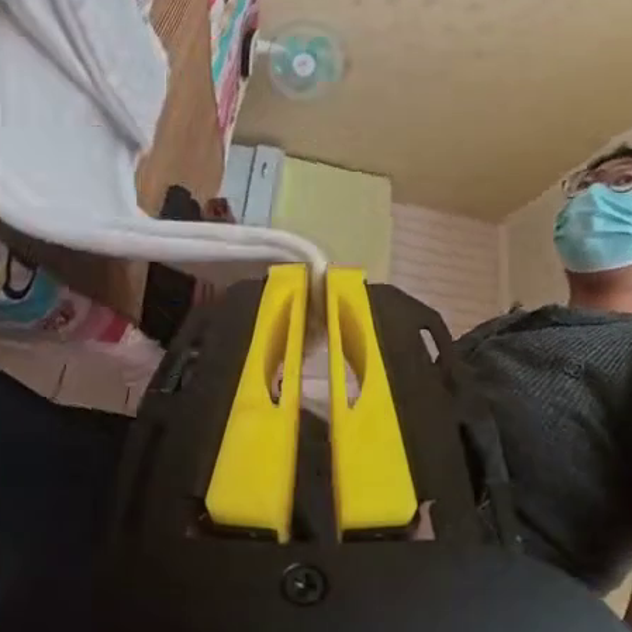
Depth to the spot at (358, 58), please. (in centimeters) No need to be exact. 191 centimeters
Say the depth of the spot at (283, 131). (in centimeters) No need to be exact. 261 centimeters
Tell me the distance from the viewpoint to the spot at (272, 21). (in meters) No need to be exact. 1.69 meters
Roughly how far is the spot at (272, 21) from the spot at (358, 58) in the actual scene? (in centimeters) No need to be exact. 53 centimeters
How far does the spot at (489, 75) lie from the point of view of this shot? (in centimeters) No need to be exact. 190 centimeters
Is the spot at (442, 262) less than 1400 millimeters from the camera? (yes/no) no
